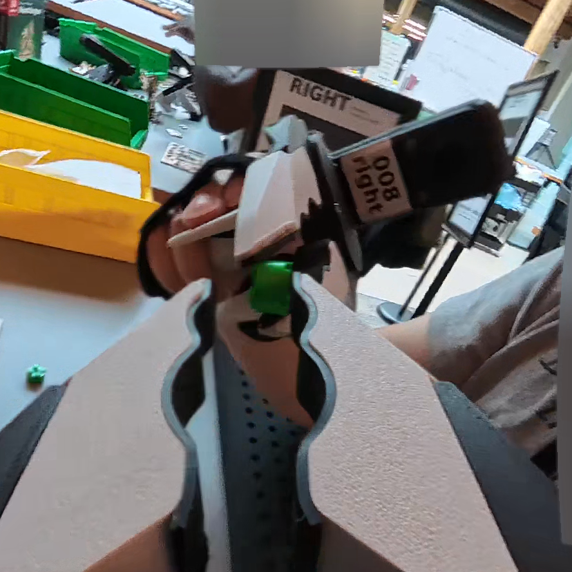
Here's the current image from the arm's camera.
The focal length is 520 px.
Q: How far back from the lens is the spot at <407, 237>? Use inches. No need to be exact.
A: 51in
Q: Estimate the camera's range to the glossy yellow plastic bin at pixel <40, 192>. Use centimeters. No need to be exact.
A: 65cm
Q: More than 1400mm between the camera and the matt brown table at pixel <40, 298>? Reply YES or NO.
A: NO
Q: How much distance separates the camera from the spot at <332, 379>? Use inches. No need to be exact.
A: 4in
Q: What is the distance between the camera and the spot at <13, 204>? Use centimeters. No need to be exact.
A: 64cm
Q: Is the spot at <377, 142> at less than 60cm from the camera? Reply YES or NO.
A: YES
